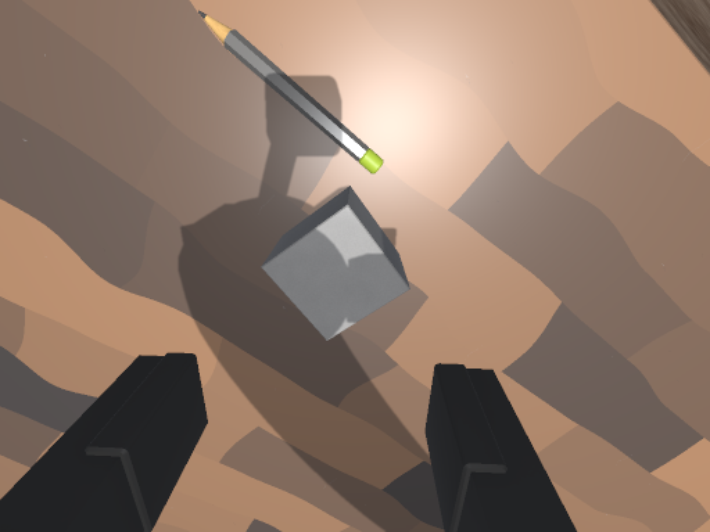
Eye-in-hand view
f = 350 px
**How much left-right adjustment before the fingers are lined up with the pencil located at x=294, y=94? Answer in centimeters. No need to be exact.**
2 cm left

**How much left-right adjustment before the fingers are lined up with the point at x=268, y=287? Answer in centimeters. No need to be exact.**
5 cm left

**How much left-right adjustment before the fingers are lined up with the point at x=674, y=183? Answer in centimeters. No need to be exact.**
19 cm right

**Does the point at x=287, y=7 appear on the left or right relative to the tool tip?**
Left

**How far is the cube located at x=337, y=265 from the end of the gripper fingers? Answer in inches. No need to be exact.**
Roughly 3 in

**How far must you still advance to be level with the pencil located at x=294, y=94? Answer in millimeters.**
Roughly 125 mm

